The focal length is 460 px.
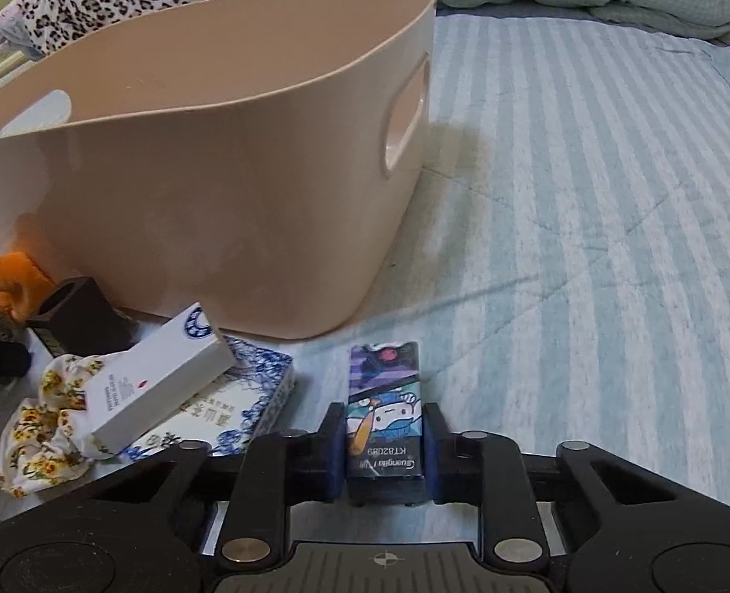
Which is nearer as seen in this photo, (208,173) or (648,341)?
(208,173)

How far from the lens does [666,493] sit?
0.064m

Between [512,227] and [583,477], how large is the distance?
0.175m

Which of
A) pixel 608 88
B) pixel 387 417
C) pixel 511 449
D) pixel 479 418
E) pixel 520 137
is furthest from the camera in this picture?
pixel 608 88

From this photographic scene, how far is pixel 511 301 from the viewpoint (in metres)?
0.197

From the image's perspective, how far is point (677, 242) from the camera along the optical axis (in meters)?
0.206

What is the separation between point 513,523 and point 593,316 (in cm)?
14.7

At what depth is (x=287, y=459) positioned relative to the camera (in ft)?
0.292

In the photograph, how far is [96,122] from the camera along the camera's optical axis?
0.120 meters

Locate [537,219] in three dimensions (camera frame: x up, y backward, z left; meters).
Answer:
(0.041, -0.232, -0.091)

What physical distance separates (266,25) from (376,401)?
0.900 feet

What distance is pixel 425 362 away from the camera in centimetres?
18.2

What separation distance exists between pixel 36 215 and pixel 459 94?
0.319 m

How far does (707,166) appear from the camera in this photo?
0.252 metres

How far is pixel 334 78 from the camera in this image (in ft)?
0.390

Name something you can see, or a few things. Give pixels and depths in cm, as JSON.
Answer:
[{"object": "blue-patterned box", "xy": [240, 401], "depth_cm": 15.6}, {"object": "small dark cartoon-printed box", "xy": [386, 413], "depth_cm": 12.6}, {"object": "white box", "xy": [159, 370], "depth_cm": 14.9}, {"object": "floral scrunchie", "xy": [47, 420], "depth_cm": 15.7}]

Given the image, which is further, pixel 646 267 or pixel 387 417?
pixel 646 267

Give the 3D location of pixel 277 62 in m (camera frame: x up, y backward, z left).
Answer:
(0.166, -0.295, 0.063)
